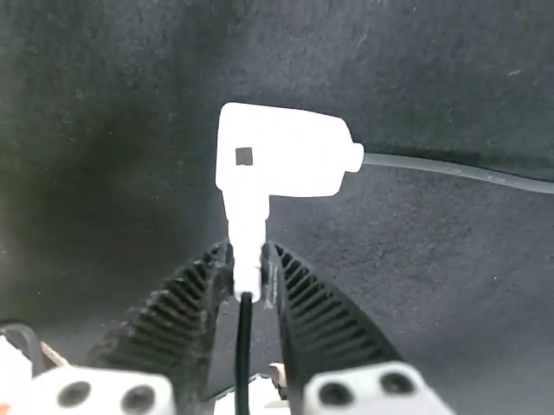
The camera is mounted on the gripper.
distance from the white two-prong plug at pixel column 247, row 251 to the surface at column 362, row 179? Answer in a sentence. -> The estimated distance from the surface at column 362, row 179 to the white two-prong plug at pixel column 247, row 251 is 6.5 centimeters.
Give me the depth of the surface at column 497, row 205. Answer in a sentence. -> The camera sees the surface at column 497, row 205 at a depth of 17.4 centimeters.
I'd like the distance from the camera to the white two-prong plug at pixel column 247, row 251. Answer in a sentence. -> The distance between the camera and the white two-prong plug at pixel column 247, row 251 comes out to 13.2 centimeters.
